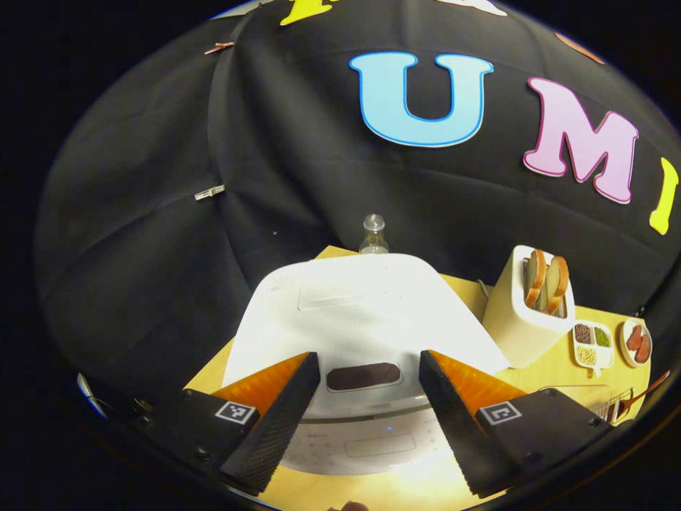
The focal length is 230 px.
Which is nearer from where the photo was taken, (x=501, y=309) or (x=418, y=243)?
(x=501, y=309)

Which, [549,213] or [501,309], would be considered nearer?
[501,309]

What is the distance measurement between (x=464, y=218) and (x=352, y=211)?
27.6 centimetres

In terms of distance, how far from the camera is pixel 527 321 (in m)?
0.21

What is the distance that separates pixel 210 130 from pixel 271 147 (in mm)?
250

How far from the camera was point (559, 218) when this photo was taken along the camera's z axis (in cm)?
32.0

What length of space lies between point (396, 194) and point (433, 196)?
8.6 centimetres

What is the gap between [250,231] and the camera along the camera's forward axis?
722 millimetres

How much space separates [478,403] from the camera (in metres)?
0.07

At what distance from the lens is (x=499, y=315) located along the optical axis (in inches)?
11.58

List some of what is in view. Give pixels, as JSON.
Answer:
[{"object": "white rice cooker", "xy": [366, 313]}, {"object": "glass bottle", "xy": [374, 237]}]

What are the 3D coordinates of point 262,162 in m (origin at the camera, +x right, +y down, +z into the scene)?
(-0.236, -0.304, 0.585)

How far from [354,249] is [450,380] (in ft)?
1.76

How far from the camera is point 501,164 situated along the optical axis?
1.129ft

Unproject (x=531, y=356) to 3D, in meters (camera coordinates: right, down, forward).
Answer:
(0.300, 0.187, 0.229)

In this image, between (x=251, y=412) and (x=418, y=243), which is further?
(x=418, y=243)

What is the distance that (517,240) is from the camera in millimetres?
408

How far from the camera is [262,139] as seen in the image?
21.29 inches
